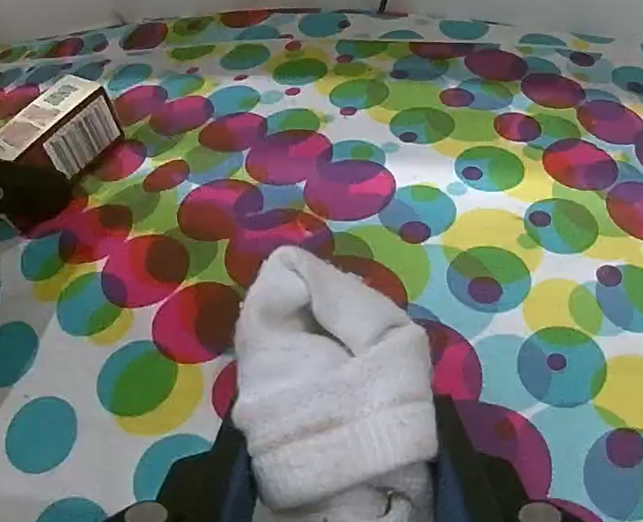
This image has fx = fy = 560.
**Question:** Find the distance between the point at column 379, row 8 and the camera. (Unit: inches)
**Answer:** 10.7 in.

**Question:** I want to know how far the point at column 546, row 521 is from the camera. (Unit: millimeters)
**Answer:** I'd estimate 71 mm.

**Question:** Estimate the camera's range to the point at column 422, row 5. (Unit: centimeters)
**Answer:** The camera is 26.5 cm from the point at column 422, row 5.

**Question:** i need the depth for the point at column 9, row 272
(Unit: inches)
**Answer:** Depth: 7.2 in.

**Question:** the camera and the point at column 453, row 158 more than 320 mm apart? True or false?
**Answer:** false

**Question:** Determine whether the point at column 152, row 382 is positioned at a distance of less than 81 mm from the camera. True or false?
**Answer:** false

